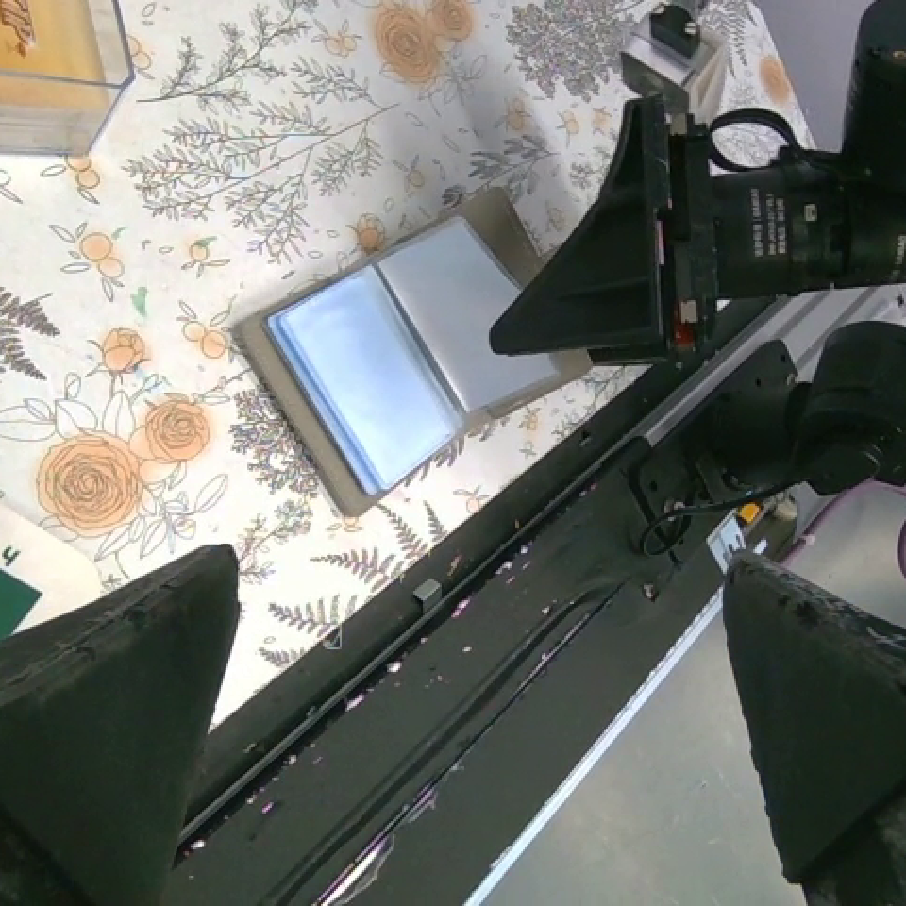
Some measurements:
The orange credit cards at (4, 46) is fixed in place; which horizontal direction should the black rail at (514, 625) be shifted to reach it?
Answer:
left
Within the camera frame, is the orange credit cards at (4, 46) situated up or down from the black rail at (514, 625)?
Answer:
up
